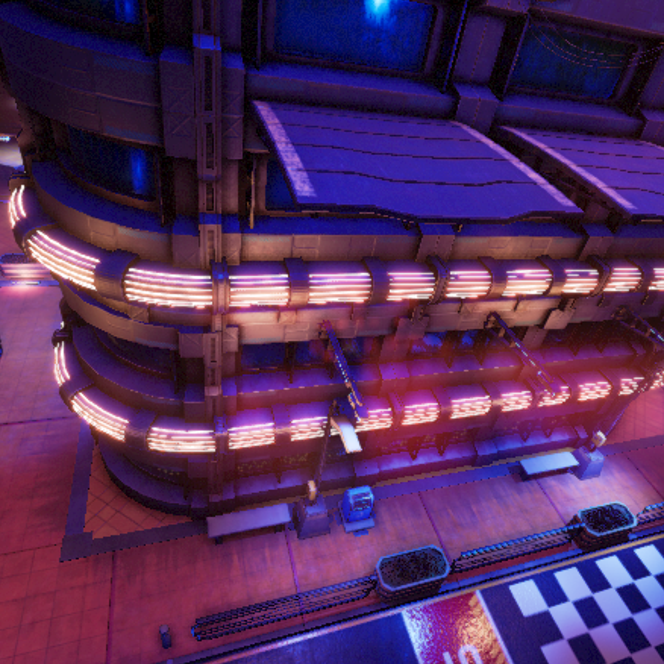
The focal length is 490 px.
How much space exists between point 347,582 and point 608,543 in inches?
398

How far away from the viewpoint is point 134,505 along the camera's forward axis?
52.4ft

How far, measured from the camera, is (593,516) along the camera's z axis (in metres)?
16.8

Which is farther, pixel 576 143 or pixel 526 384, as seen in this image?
pixel 526 384

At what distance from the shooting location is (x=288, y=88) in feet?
28.3

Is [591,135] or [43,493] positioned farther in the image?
[43,493]

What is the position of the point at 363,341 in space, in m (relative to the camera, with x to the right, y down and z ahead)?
(0.94, 0.29, 14.03)

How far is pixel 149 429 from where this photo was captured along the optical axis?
12583 mm

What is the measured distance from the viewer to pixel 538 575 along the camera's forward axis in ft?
52.0

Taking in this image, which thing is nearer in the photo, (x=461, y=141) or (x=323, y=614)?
(x=461, y=141)

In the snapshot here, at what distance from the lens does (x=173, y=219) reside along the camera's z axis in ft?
32.8

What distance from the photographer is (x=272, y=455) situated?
15.1 metres

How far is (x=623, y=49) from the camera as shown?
10.4 metres

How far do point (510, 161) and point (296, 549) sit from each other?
12993mm

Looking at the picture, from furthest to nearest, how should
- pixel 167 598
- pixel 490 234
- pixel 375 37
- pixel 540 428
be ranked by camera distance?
pixel 540 428, pixel 167 598, pixel 490 234, pixel 375 37

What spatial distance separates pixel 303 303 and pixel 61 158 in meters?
6.11

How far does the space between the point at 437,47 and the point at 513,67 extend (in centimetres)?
161

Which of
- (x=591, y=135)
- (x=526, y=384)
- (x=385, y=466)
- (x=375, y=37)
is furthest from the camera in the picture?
(x=385, y=466)

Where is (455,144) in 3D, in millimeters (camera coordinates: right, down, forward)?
(2062, -3099, 7909)

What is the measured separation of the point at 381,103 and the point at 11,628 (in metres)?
15.5

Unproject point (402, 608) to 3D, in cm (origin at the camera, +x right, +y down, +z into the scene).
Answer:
(217, 837, 1456)

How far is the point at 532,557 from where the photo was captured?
52.9 ft

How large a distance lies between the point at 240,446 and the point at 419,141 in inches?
354
